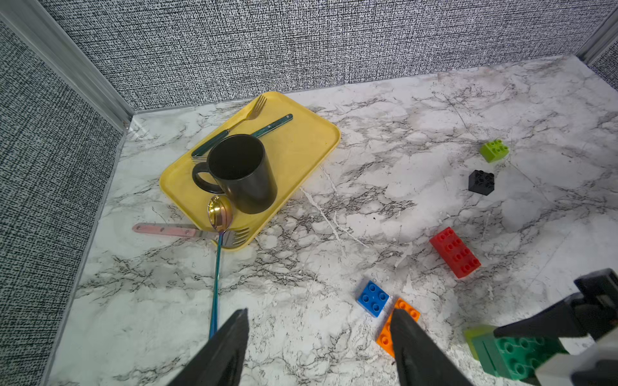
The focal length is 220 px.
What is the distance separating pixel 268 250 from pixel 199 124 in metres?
0.314

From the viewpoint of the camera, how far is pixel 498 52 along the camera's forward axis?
52.2 centimetres

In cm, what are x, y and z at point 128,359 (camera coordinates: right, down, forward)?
(-24.0, 19.5, 27.6)

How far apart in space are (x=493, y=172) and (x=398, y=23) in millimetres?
340

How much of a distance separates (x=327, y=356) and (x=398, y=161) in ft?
1.042

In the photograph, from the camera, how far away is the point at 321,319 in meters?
0.293

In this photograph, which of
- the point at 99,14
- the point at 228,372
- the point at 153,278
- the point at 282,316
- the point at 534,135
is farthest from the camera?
the point at 534,135

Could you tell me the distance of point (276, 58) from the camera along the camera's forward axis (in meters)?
0.471

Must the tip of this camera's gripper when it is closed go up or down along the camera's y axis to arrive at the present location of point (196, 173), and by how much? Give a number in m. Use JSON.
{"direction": "up", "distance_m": 0.083}

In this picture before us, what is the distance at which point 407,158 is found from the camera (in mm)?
408

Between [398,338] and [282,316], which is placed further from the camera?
[282,316]

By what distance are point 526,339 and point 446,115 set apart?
1.291 feet

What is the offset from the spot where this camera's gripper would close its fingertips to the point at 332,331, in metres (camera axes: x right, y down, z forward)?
(0.021, 0.116, 0.191)

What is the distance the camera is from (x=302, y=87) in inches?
20.34

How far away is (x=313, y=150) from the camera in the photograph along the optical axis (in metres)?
0.418

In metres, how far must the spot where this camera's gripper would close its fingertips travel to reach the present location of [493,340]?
0.228

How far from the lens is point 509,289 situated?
1.007ft

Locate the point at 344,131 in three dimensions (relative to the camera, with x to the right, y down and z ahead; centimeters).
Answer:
(5.8, -12.5, 44.3)

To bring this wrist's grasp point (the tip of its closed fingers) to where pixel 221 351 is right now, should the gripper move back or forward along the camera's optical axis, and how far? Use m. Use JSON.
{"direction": "back", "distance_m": 0.025}

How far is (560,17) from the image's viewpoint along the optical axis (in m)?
0.482

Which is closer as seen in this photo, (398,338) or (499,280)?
(398,338)

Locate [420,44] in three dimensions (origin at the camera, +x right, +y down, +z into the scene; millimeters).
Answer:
(236, -323, 487)

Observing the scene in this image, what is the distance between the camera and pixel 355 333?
0.934ft

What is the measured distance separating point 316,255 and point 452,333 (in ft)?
0.663

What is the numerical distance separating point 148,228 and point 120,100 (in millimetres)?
329

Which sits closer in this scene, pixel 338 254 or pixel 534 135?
pixel 338 254

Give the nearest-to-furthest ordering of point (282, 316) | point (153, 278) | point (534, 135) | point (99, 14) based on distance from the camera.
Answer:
point (282, 316) → point (153, 278) → point (99, 14) → point (534, 135)
